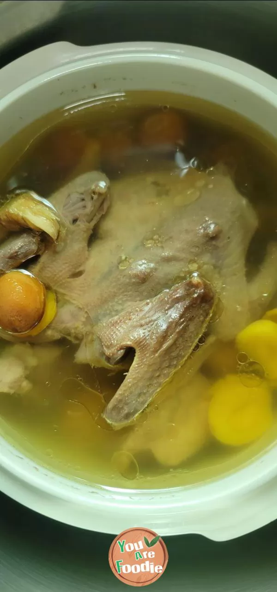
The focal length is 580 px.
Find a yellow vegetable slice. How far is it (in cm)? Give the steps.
Location: (239, 411)
Edges: (233, 374), (243, 444)
Apparent size = sqrt((243 - 233)^2 + (444 - 374)^2) = 71 px
Actual size: about 3.1 cm
Depth = focal length * actual size / apparent size = 580 * 3.1 / 71 = 25.3 cm
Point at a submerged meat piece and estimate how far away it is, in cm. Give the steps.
Location: (154, 343)
Edges: (105, 418), (198, 279)
Apparent size = sqrt((198 - 105)^2 + (418 - 279)^2) = 167 px
Actual size: about 6.7 cm
Depth = focal length * actual size / apparent size = 580 * 6.7 / 167 = 23.3 cm
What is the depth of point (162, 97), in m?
0.265
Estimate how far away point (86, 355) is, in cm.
25.3
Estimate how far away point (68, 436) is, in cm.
25.6
